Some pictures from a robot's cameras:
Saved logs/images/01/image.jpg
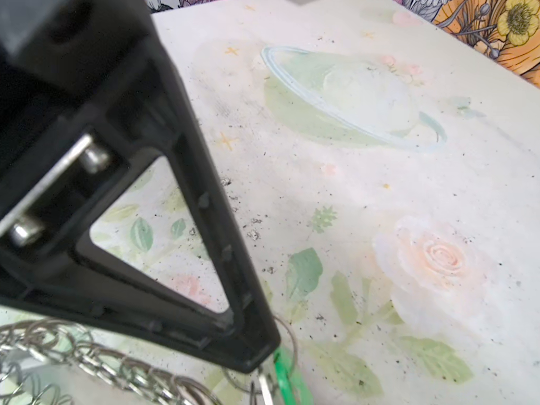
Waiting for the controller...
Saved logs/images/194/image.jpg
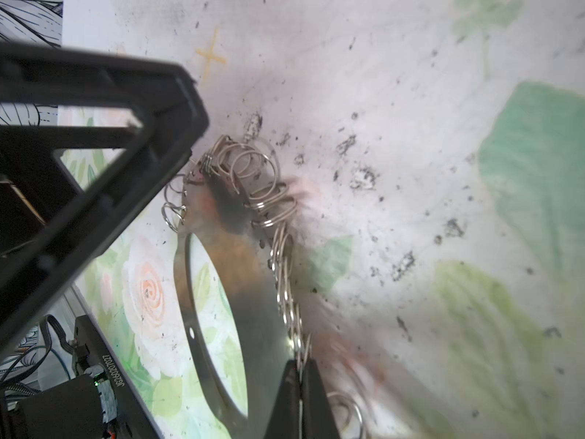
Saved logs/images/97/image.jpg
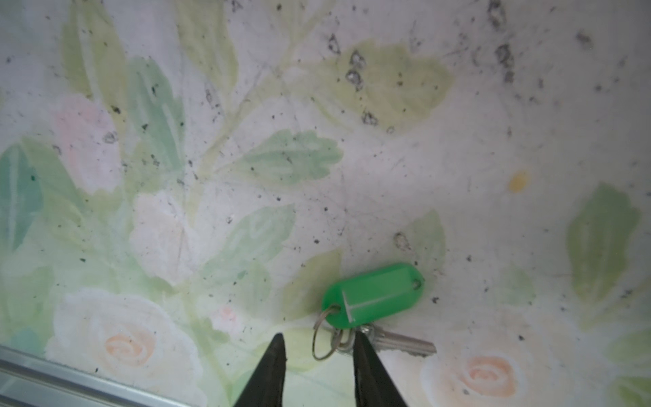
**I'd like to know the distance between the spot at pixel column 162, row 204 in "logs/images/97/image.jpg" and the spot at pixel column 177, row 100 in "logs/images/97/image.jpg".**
0.044 meters

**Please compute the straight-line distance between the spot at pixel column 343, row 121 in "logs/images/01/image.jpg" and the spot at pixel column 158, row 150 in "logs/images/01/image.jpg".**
0.389 meters

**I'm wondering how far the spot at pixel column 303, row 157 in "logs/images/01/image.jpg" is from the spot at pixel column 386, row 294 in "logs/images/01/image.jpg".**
0.165 meters

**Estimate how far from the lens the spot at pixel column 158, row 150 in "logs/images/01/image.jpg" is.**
0.074 meters

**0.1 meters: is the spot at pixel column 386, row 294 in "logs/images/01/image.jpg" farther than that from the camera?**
Yes

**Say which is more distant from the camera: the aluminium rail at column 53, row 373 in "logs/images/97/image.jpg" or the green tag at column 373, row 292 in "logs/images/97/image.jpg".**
The aluminium rail

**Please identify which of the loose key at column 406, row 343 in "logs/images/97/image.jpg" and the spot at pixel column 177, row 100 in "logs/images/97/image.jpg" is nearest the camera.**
The spot at pixel column 177, row 100 in "logs/images/97/image.jpg"

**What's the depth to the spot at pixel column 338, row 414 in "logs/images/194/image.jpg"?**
0.109 meters

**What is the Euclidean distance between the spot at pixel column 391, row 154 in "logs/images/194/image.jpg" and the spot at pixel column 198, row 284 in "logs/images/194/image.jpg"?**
0.143 meters

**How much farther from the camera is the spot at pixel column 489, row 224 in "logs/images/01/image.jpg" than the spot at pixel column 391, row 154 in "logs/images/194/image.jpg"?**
0.258 meters

